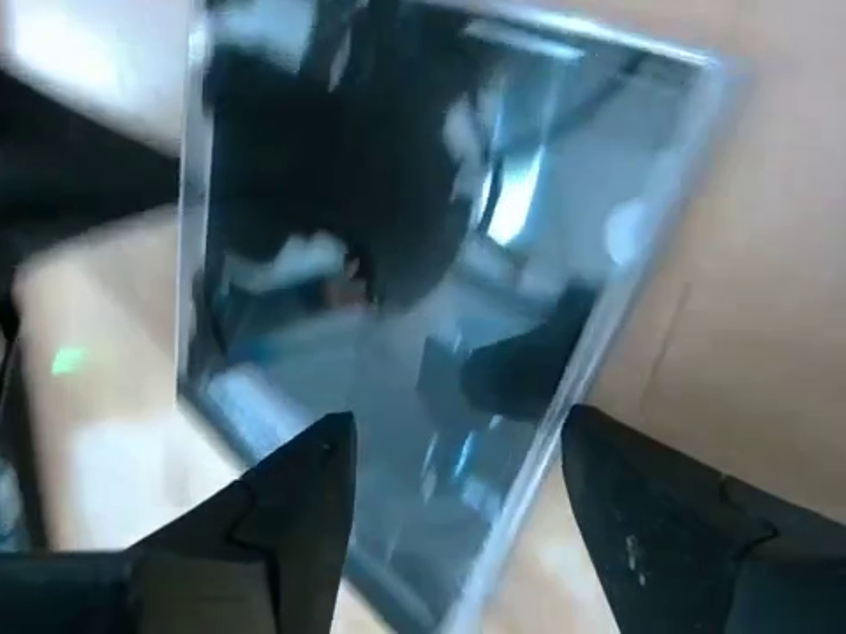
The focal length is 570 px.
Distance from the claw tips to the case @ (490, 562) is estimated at 2.9cm.
